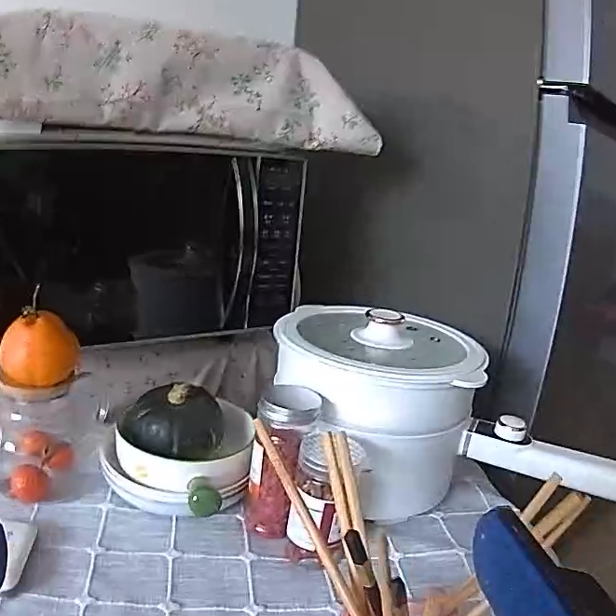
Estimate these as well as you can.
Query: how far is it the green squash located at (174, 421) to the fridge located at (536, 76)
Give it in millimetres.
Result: About 614 millimetres apart.
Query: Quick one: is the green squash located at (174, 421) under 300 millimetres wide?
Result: Yep
